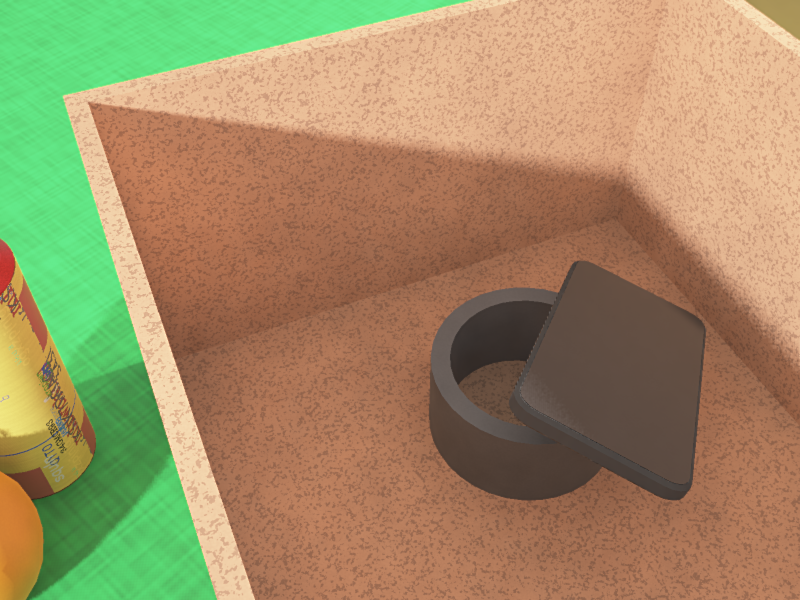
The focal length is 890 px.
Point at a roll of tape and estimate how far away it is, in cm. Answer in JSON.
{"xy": [480, 435], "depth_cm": 39.7}
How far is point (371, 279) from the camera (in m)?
0.503
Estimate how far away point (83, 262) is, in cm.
53.8
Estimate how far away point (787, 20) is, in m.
1.938
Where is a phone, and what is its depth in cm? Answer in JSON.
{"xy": [617, 380], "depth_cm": 37.6}
